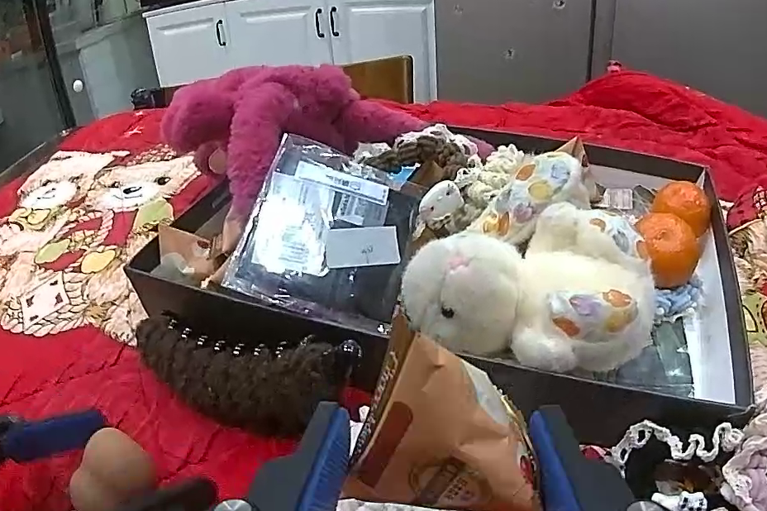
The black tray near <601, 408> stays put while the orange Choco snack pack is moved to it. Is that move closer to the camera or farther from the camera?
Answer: farther
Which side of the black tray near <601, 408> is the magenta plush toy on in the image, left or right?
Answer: left
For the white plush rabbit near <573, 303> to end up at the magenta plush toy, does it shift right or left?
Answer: left
